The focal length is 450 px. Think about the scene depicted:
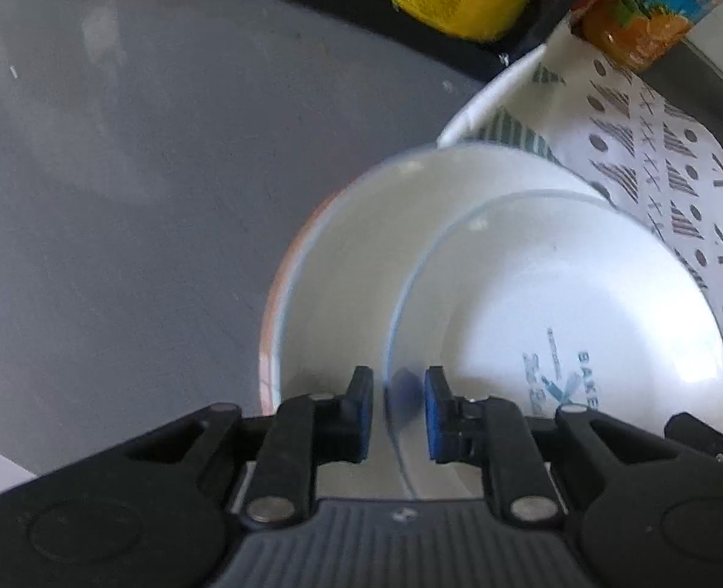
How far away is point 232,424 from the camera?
92 millimetres

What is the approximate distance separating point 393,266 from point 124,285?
0.385 feet

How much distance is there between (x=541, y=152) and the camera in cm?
25.5

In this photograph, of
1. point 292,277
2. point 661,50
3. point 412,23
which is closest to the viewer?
point 292,277

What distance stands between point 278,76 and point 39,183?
0.465 ft

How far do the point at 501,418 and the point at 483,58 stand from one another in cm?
23.7

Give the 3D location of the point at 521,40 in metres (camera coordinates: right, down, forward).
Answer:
(0.096, -0.156, 0.232)

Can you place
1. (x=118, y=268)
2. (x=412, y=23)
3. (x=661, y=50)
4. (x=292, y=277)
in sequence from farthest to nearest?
1. (x=661, y=50)
2. (x=412, y=23)
3. (x=118, y=268)
4. (x=292, y=277)

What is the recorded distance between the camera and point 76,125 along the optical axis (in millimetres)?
189

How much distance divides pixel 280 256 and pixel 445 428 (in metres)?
0.124

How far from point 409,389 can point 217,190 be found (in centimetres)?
12.6

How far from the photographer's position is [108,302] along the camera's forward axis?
17.5 centimetres

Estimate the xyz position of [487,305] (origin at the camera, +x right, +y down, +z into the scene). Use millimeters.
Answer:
(53, 5, 185)

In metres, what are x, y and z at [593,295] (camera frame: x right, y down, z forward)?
(0.109, 0.002, 0.193)

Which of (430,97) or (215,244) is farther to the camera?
(430,97)

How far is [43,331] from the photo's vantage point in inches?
6.42

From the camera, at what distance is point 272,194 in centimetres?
20.8

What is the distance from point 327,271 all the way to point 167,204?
0.307 feet

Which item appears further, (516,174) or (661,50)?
(661,50)

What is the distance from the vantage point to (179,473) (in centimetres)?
6.9

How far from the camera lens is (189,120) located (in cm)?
20.7

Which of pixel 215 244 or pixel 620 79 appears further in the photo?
pixel 620 79

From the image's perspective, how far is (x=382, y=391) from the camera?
0.498ft
